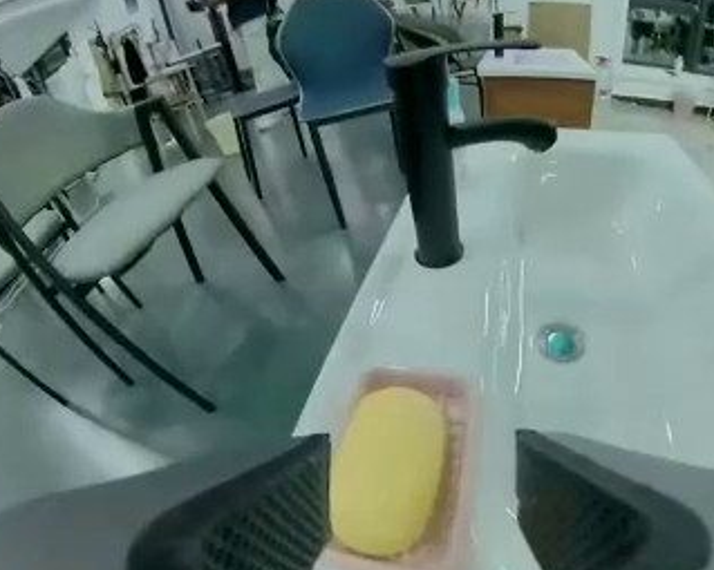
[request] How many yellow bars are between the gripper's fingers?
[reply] Just one.
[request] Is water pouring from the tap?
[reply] No, it isn't.
[request] How much distance separates the camera from the black faucet located at (x=437, y=159) (meters)?
[reply] 0.233
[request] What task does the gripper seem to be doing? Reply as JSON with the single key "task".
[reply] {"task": "picking up or placing a bar of soap at a sink"}
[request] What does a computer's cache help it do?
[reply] Reach frequently used data faster.
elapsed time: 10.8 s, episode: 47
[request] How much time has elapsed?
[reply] The elapsed time is 10.8 s.
